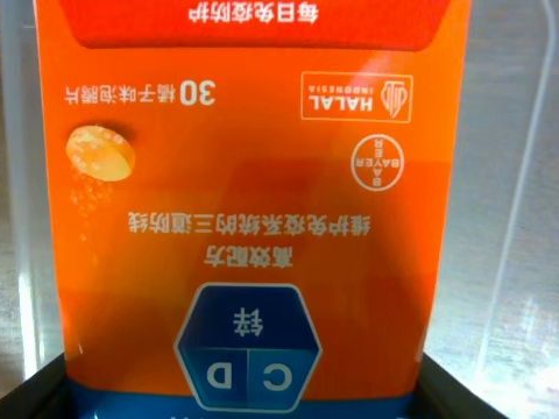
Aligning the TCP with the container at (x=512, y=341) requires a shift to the right.
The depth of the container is 181 mm.
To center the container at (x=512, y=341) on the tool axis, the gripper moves 140 mm right and 63 mm down.
